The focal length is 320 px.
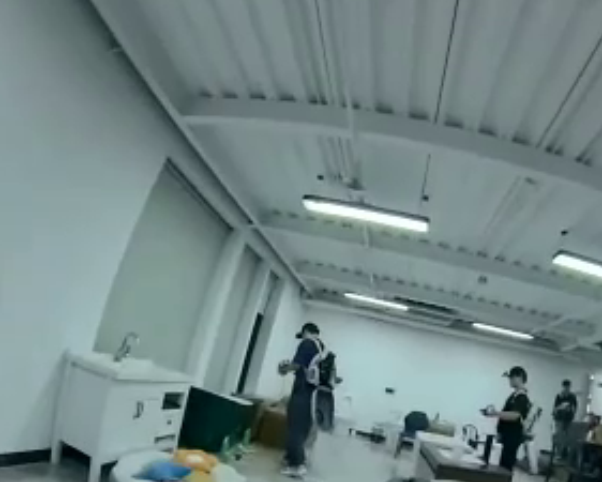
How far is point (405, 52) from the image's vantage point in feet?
5.737

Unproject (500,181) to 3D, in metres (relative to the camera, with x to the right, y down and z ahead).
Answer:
(1.536, -0.558, 2.299)

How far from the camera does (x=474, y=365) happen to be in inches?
174.69

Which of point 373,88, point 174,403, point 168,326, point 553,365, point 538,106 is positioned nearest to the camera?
point 538,106

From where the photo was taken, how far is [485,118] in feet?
6.203

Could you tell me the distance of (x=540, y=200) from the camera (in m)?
2.246

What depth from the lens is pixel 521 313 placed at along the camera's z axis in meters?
4.197

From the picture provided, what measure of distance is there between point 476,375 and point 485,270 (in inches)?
85.26

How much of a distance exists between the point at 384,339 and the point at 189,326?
2997 millimetres

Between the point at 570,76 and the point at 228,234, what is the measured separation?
3.973m

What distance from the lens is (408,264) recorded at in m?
4.224

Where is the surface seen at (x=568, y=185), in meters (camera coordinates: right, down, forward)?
(1.732, -0.486, 1.726)

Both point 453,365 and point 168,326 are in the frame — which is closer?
point 168,326

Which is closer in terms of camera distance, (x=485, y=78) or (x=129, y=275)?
(x=485, y=78)

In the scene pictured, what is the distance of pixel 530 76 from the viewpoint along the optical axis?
1.482 m

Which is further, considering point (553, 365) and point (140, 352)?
point (553, 365)

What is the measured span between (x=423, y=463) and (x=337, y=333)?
3.528 metres

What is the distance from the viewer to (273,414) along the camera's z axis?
3.979 metres

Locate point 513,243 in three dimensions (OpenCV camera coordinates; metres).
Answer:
(2.219, -0.073, 2.987)

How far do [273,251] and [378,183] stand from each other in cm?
238.5

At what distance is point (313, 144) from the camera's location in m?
2.848

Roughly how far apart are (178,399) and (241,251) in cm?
213.1

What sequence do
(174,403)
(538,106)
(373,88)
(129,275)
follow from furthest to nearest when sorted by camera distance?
(129,275), (174,403), (373,88), (538,106)
